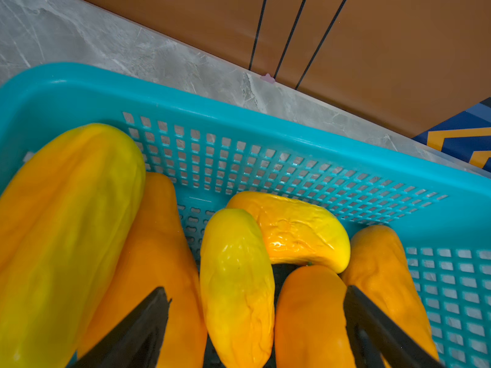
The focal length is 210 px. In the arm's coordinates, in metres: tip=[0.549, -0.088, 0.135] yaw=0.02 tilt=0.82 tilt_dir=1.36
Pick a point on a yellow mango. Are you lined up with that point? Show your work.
Yellow mango: pixel (236, 266)
Spot straight below the gripper: (246, 288)
Offset right in the picture ≈ -0.007 m
Offset up in the picture ≈ 0.011 m
Picture right, in the arm's axes = (cos(yaw), sin(yaw)) = (cos(0.02), sin(0.02)) = (1.000, 0.020)
Picture up, in the arm's axes = (-sin(yaw), cos(yaw)) = (-0.020, 1.000)
Move = offset right × picture right + offset up × picture up = -0.007 × (1.000, 0.020) + 0.011 × (-0.020, 1.000) = (-0.007, 0.011) m
Target = tip + move = (0.549, -0.088) + (-0.007, 0.011) = (0.542, -0.077) m
Distance to move = √((-0.007)² + 0.011²) = 0.013 m
Lined up (within 0.02 m)? 0.013 < 0.02, so yes
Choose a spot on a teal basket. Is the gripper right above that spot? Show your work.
Teal basket: pixel (225, 150)
Spot straight below the gripper: (246, 288)
Offset right in the picture ≈ -0.015 m
Offset up in the picture ≈ 0.084 m
Picture right, in the arm's axes = (cos(yaw), sin(yaw)) = (cos(0.02), sin(0.02)) = (1.000, 0.020)
Picture up, in the arm's axes = (-sin(yaw), cos(yaw)) = (-0.020, 1.000)
Move = offset right × picture right + offset up × picture up = -0.015 × (1.000, 0.020) + 0.084 × (-0.020, 1.000) = (-0.017, 0.084) m
Target = tip + move = (0.549, -0.088) + (-0.017, 0.084) = (0.532, -0.004) m
Distance to move = √((-0.017)² + 0.084²) = 0.086 m
Lined up (within 0.02 m)? 0.086 ≥ 0.02, so no
